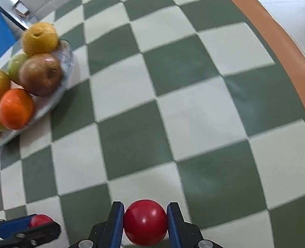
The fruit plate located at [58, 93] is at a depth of 9.3 in.
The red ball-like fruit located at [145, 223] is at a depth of 3.9 in.
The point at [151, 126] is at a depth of 8.3 in.
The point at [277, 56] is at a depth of 7.6 in.
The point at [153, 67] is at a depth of 9.2 in.
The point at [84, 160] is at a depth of 8.8 in.
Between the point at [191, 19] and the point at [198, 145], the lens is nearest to the point at [198, 145].
